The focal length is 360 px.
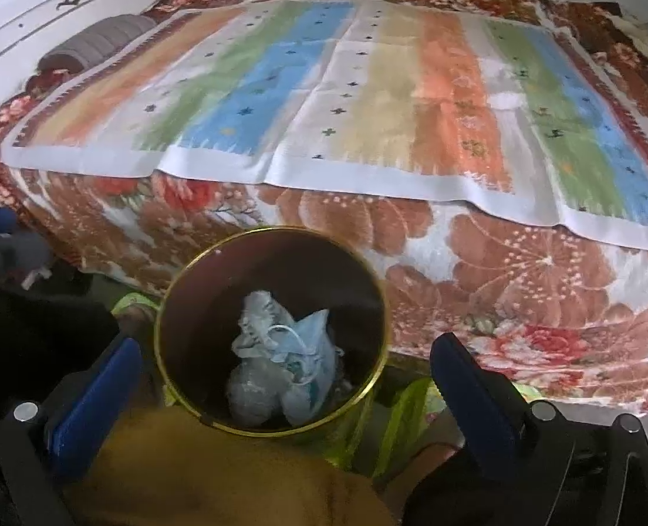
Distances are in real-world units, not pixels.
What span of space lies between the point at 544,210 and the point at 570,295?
0.104 metres

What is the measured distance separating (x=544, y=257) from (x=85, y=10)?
1.539 m

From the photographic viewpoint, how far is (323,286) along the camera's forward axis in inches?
18.95

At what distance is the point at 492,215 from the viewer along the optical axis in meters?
0.358

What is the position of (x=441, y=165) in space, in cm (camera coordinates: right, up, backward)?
(13.7, 11.0, -39.3)

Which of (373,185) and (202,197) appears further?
(202,197)

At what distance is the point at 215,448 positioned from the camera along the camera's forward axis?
0.331 metres

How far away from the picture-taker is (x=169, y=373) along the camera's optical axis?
1.075 ft

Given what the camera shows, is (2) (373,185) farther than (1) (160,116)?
No

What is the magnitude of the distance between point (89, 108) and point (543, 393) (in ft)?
3.461

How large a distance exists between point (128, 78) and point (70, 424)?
83.6 cm

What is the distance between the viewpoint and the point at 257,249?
445 mm

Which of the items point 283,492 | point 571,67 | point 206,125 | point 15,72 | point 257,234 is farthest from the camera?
point 15,72

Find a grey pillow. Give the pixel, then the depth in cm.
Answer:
(100, 39), 80.7 cm

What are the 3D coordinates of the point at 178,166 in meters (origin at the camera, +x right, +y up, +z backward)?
(-0.190, 0.126, -0.435)

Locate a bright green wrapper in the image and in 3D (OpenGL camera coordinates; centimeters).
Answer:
(406, 411), at (15.6, -27.4, -61.4)

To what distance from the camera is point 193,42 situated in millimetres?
765

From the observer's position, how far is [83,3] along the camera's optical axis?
0.848 metres

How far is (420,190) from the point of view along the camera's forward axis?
0.376m
